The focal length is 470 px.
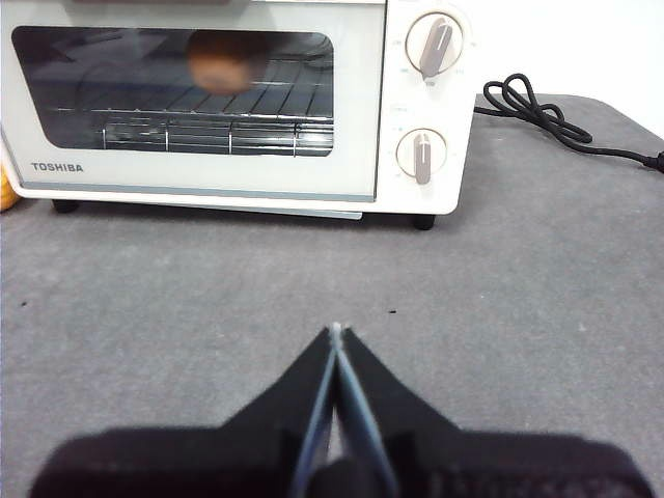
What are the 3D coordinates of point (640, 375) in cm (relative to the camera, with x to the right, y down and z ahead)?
(17.6, 7.5, 27.6)

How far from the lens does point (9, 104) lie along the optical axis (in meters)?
0.34

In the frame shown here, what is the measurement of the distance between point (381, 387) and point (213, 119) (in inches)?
11.55

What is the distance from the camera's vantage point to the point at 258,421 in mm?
81

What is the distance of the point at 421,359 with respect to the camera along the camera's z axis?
281mm

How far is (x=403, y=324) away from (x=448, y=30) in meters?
0.19

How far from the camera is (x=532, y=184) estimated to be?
1.586ft

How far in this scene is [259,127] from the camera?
0.34 metres

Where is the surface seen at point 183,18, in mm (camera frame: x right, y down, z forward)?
(-101, -147, 301)

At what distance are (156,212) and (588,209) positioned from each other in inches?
15.61

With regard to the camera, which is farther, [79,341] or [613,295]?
[613,295]

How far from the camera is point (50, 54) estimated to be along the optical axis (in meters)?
0.32

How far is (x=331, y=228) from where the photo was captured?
1.311 ft

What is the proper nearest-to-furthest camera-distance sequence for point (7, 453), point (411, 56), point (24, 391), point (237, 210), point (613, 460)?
point (613, 460) → point (7, 453) → point (24, 391) → point (411, 56) → point (237, 210)

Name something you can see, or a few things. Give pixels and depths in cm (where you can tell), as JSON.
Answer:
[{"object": "potato", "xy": [223, 61], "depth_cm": 31.8}, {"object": "oven", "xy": [354, 114], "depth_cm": 33.2}, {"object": "black cable", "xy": [549, 114]}]

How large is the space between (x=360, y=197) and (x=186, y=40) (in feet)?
0.54

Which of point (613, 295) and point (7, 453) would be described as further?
point (613, 295)

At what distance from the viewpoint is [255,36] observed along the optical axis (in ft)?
1.01
